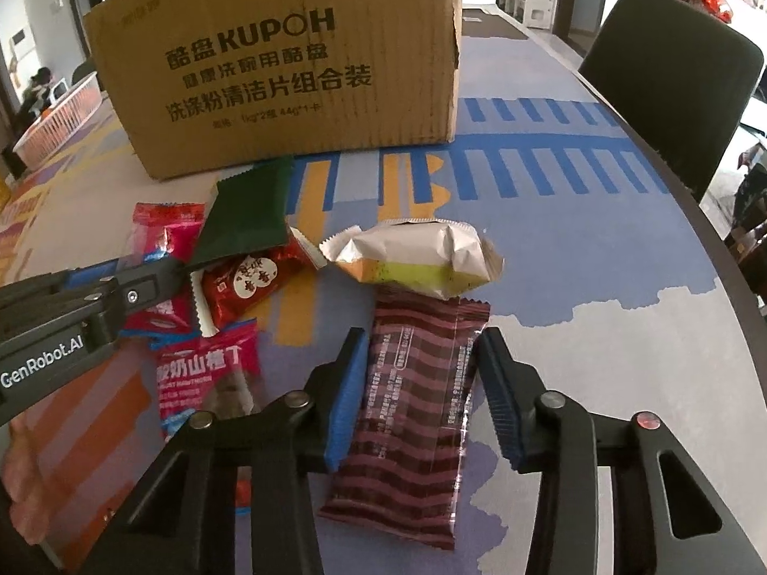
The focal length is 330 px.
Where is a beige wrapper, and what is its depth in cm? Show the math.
Location: (438, 258)
Edges: (323, 242), (502, 268)
Span in the image = sqrt((502 - 323)^2 + (268 - 242)^2) = 181 px
True span: about 6.3 cm
Distance from the camera = focal length * true span / span in the image = 330 * 6.3 / 181 = 11.5 cm
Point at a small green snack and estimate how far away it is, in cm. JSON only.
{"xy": [249, 209], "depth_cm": 14.3}
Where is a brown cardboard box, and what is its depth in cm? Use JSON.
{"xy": [300, 31], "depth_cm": 13.1}
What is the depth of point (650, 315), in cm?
13.0
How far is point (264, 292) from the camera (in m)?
0.133
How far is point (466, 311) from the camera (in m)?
0.128
